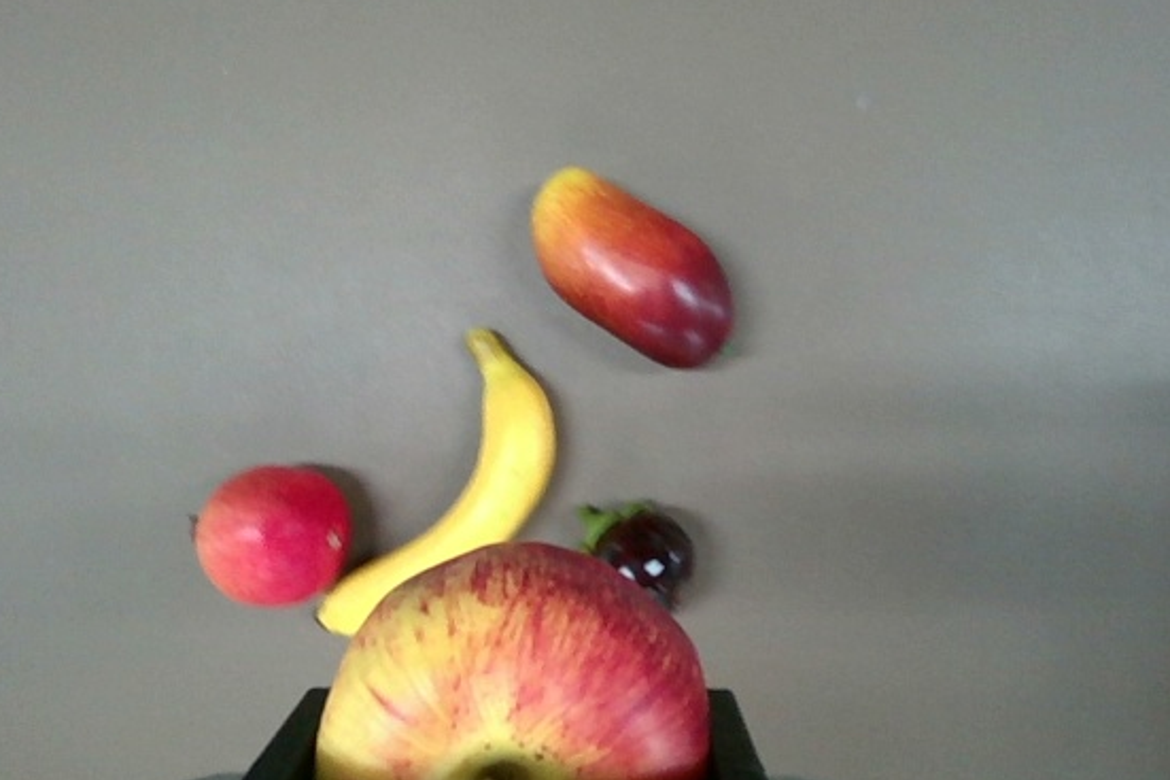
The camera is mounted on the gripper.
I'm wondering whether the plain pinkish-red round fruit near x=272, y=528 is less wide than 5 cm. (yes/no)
No.
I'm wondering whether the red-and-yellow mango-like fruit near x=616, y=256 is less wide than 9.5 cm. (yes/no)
Yes.
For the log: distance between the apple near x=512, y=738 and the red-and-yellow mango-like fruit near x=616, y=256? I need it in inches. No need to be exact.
That's roughly 12 in.
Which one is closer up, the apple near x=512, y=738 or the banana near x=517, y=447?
Closer: the apple
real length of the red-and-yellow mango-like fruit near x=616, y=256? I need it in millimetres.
Around 116 mm long.
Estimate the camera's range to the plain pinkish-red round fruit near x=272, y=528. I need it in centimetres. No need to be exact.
Estimated at 42 cm.
